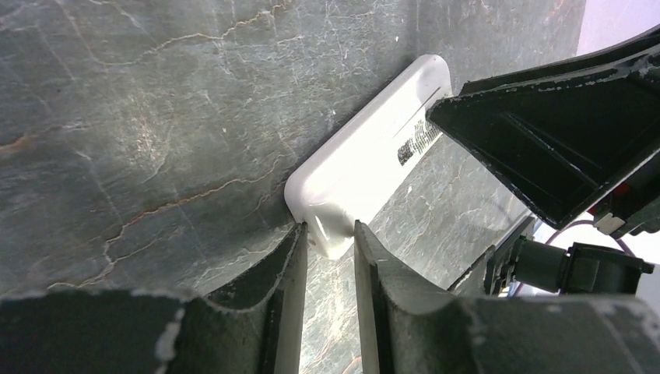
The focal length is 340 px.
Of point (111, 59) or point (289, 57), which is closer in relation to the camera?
point (111, 59)

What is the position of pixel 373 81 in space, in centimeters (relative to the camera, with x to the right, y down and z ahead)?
(2.0, -5.6, 17.8)

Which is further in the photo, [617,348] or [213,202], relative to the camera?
[213,202]

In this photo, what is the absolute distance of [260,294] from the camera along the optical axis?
0.074 meters

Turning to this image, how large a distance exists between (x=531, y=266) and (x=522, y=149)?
373 mm

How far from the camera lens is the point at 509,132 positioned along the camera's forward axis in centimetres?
15.1

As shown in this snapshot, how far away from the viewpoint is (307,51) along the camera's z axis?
0.141 meters

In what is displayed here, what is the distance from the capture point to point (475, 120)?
16.1cm

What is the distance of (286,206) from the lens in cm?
15.0

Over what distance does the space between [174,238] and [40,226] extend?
0.036 metres

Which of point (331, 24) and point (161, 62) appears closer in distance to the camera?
point (161, 62)

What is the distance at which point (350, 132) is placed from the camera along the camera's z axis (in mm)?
156

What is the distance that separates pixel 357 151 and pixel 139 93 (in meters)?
0.088

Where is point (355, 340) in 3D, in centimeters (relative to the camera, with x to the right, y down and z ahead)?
(1.3, 10.0, 21.7)

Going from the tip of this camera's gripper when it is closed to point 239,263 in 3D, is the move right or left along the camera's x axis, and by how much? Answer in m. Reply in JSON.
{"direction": "left", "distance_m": 0.037}

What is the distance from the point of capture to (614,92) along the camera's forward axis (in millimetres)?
123

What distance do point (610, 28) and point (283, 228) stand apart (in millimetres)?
713

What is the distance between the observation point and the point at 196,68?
0.109 m

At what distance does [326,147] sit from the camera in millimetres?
152

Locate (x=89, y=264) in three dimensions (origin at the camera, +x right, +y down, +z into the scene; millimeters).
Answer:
(-72, 23, 97)

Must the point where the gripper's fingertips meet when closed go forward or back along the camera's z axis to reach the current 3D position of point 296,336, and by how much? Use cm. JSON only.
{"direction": "back", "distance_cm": 4.4}

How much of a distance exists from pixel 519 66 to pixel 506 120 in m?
0.261

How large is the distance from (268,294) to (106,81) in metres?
0.074

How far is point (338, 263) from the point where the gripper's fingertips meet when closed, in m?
0.045

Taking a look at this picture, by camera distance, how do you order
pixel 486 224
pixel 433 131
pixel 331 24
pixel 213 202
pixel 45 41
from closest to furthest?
pixel 45 41
pixel 213 202
pixel 331 24
pixel 433 131
pixel 486 224

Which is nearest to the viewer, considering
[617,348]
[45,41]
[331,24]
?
[617,348]

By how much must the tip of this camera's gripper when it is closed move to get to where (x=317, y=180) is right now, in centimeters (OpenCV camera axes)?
(-0.5, -2.2, -0.7)
